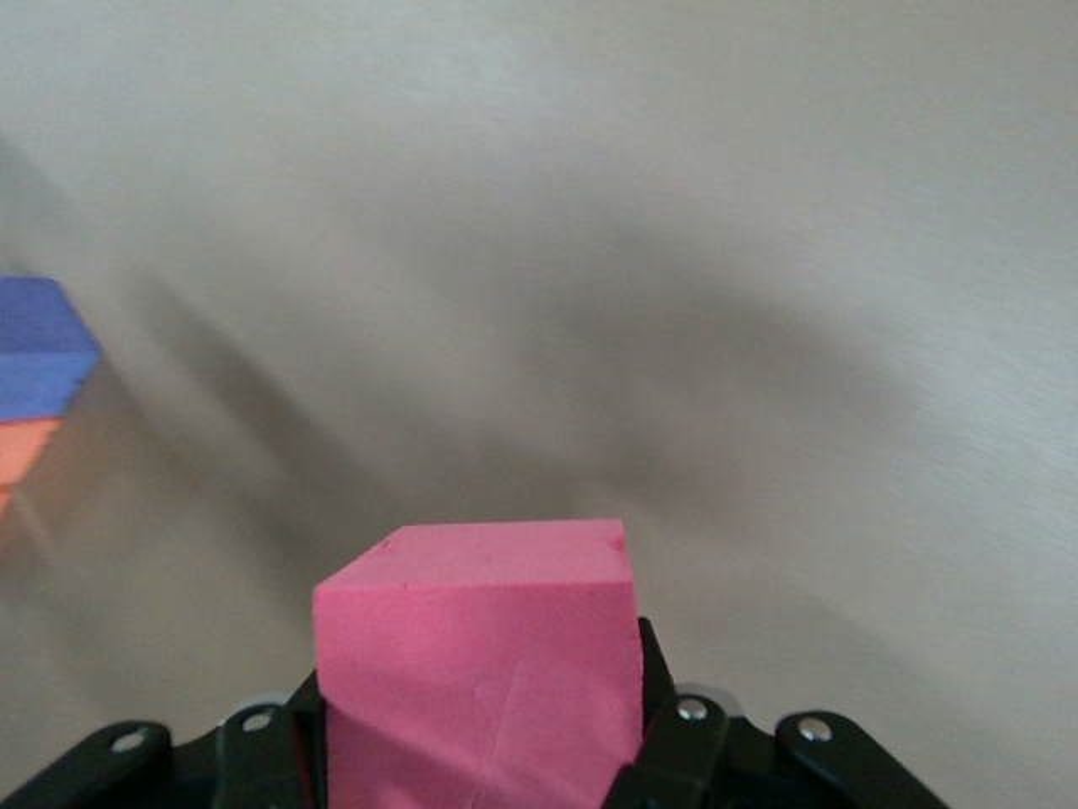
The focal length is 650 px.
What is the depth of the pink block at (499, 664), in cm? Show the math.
Physical span: about 5.9 cm
Edge pixels: (317, 664), (640, 664)
Span in pixels = 640 - 317 = 323 px
Distance = focal length * physical span / span in pixels = 650 * 5.9 / 323 = 11.9 cm
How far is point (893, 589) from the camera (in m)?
0.221
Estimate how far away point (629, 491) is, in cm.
25.5
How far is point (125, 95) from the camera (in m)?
0.344
